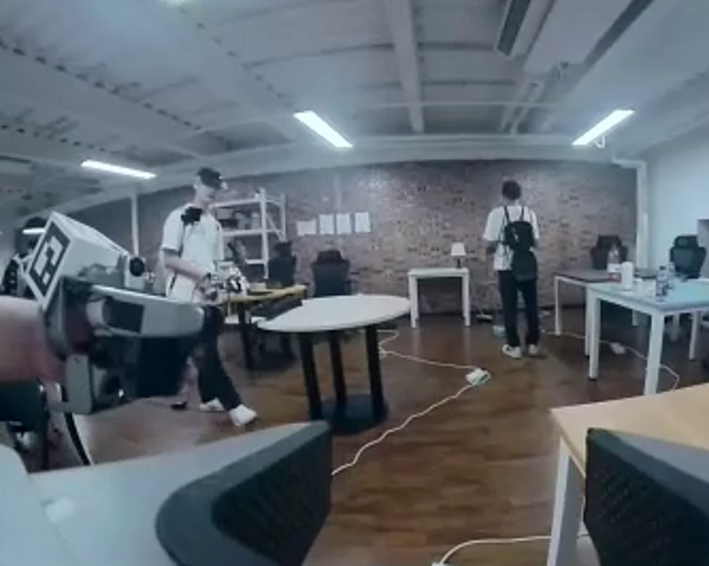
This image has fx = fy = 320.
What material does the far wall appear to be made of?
Brick
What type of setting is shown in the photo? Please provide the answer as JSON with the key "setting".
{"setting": "indoor office or workshop space"}
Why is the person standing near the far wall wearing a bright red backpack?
The backpack worn by the person near the far wall is black, not bright red.
How much more distant from the viewpoint is the spot at pixel <292, 154> than the spot at pixel <328, 62>? Measure in m.
1.71 m
Check which of the spot at pixel <418, 203> and the person at pixel <516, 258> is farther from the camera.
The spot at pixel <418, 203>
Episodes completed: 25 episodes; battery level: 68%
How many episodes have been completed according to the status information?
According to the status information, 25 episodes have been completed.
